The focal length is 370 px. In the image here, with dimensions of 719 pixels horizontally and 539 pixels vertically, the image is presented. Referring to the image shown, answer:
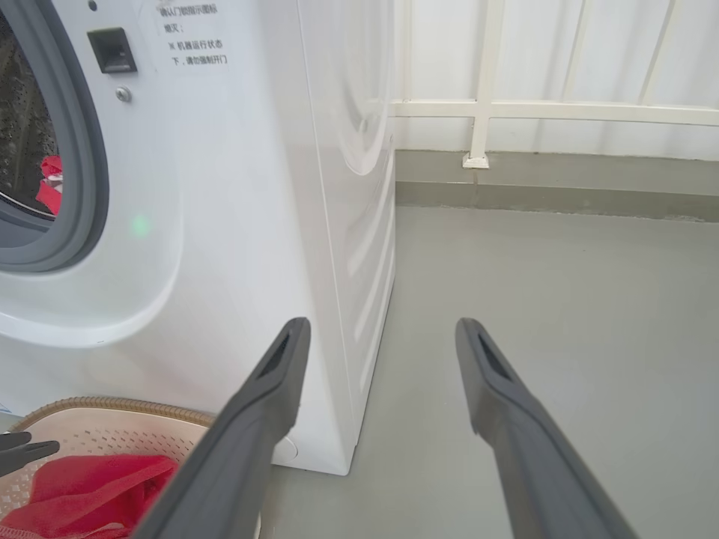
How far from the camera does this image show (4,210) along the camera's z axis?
15.45 inches

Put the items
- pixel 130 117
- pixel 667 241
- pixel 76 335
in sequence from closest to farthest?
1. pixel 130 117
2. pixel 76 335
3. pixel 667 241

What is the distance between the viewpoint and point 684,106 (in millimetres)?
936

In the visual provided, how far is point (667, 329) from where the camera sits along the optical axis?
0.623 m

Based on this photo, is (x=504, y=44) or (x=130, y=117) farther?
(x=504, y=44)

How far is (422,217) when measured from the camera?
39.91 inches

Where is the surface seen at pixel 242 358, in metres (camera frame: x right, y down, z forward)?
(-0.105, 0.079, 0.323)

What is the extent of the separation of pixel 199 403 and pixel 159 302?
13.8 centimetres

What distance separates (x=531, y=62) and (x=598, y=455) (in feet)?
3.161

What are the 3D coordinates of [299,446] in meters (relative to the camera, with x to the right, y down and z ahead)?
(-0.069, 0.199, 0.402)

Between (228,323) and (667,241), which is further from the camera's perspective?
(667,241)

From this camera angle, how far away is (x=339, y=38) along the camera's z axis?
0.287m

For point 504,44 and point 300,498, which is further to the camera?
point 504,44

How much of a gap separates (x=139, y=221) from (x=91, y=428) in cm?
31.2

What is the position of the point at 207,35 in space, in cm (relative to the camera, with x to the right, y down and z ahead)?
(-7.1, -10.8, 17.7)

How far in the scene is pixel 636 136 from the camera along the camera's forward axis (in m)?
1.064

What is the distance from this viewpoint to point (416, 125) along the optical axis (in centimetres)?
112.8

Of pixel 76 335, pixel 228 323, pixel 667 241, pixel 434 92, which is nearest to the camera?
pixel 228 323

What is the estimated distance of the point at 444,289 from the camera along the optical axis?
0.757 m

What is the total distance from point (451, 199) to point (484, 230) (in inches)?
5.76

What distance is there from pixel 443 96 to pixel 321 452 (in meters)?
0.991

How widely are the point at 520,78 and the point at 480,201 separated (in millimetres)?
345

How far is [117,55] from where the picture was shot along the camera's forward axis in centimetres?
20.9
